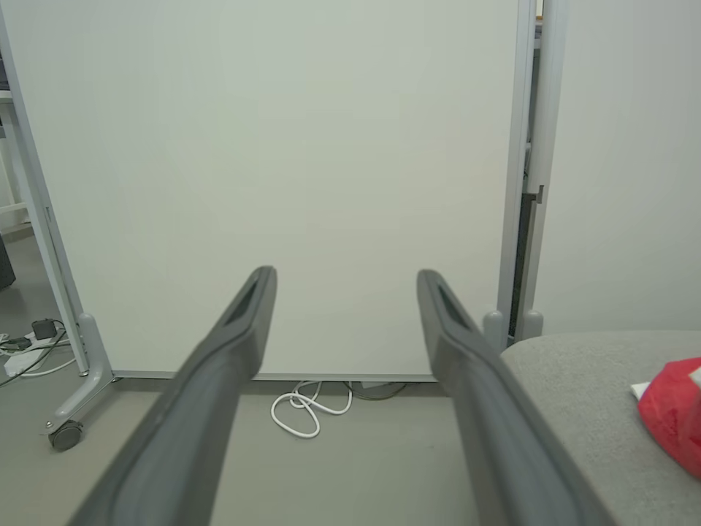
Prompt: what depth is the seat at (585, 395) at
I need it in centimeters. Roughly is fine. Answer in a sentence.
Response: The distance from the camera to the seat at (585, 395) is 35 cm.

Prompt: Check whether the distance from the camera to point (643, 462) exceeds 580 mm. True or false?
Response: false

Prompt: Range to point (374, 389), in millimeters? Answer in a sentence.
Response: The z-distance from the camera to point (374, 389) is 895 mm.

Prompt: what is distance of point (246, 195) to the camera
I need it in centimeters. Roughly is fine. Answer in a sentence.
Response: The estimated depth of point (246, 195) from the camera is 72 cm.

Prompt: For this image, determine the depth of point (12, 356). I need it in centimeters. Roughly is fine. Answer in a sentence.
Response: Looking through the camera, point (12, 356) is about 110 cm away.

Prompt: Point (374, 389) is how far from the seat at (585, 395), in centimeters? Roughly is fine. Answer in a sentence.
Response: The Euclidean distance from the seat at (585, 395) to point (374, 389) measures 60 cm.

